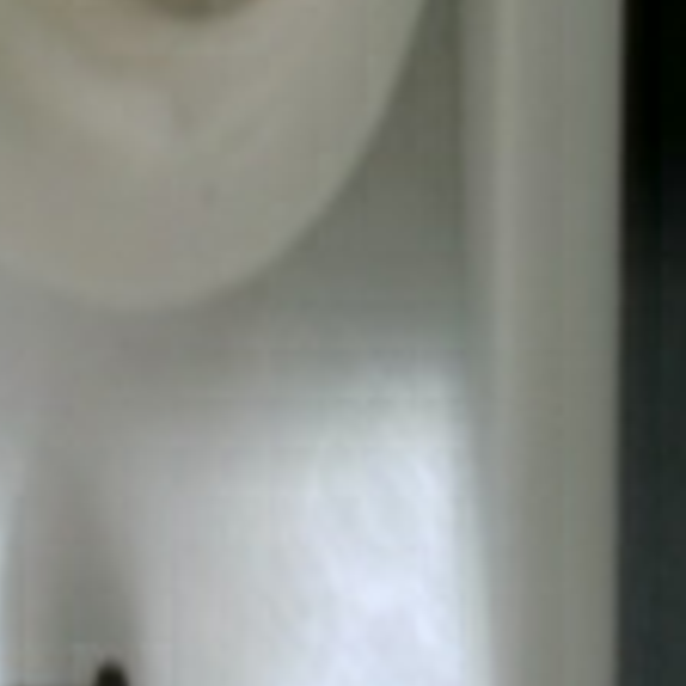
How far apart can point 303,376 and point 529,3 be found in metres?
0.028

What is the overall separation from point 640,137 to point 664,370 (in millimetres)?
14

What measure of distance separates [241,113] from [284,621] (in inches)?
1.19

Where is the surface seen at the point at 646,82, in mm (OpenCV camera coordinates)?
(27, -13, 85)

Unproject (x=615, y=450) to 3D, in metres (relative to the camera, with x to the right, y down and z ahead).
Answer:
(0.027, 0.006, 0.093)

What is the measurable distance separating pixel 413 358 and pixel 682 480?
0.028 metres

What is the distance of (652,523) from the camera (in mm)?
94

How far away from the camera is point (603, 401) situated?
0.299ft

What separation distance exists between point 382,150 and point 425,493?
20 mm

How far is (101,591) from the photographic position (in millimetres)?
96

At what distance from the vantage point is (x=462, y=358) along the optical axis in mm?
90

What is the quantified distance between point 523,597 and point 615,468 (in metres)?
0.012

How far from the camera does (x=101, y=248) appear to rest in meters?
0.080

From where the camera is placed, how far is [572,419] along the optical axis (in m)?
0.091

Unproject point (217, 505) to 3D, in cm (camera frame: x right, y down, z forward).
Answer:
(-1.2, 0.8, 9.4)

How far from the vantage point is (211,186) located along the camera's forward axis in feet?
0.265

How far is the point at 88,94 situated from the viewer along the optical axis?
0.080 meters

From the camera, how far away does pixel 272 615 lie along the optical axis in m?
0.096
